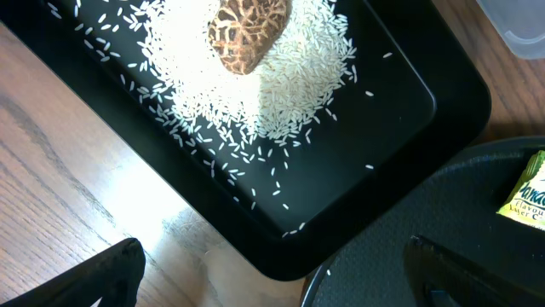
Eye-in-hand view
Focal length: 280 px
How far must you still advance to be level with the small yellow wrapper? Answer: 106 mm.
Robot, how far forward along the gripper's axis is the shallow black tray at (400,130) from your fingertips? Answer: 128 mm.
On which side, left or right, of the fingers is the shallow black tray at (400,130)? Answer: Right.
